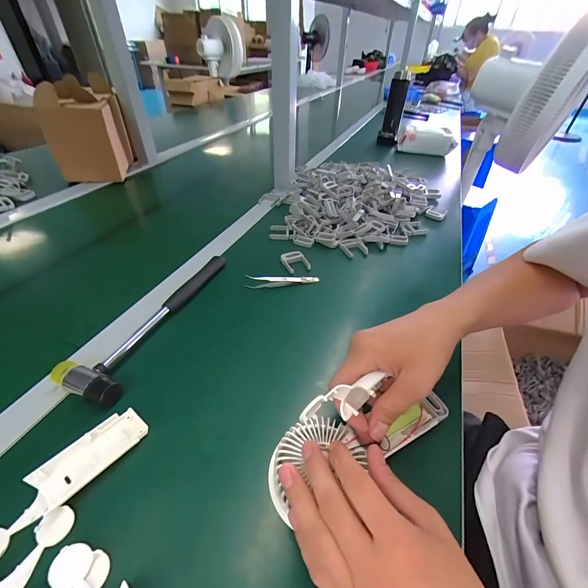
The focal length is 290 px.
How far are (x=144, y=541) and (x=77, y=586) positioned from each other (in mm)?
44

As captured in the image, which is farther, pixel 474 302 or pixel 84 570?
pixel 474 302

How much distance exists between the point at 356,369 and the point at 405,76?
4.318 ft

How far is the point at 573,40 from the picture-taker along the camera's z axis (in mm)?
613

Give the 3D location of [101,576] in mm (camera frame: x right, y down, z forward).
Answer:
(-137, 202, 210)

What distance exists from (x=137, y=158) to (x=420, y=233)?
0.831 meters

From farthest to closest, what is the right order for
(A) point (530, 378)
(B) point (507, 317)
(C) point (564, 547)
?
(A) point (530, 378)
(B) point (507, 317)
(C) point (564, 547)

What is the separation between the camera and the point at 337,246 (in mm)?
547

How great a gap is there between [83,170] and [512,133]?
1069 millimetres

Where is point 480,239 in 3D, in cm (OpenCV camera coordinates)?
(107.8, -31.4, 170.4)

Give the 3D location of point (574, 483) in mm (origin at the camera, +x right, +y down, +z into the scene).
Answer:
(230, 155, 241)

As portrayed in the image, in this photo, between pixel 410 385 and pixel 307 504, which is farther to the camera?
pixel 410 385

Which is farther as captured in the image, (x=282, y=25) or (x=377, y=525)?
(x=282, y=25)

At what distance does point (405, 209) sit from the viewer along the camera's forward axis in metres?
0.645

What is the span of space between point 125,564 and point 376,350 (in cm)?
25.0

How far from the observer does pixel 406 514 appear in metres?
0.209

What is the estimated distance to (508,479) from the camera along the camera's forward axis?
0.318 m

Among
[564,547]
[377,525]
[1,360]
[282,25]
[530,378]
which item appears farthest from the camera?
[530,378]

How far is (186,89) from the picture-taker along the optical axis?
161.5cm

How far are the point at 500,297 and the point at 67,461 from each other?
431 millimetres

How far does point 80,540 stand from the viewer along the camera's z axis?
0.719ft

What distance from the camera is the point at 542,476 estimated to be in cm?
26.5

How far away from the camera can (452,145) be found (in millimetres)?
997
